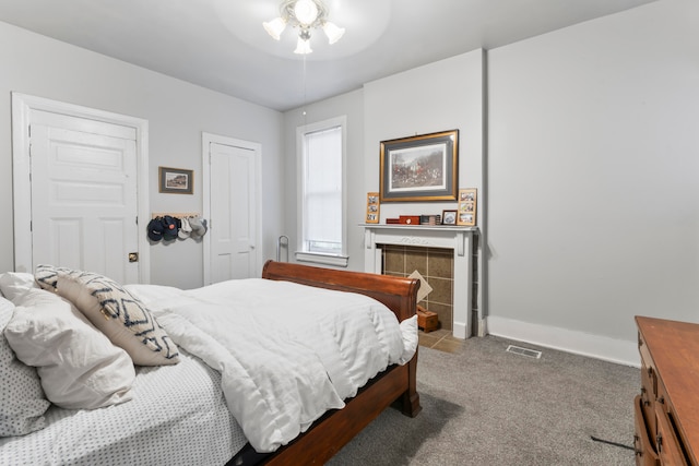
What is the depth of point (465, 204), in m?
3.174
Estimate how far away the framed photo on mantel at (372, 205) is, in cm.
383.4
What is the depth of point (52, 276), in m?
1.248
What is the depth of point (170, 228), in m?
3.584
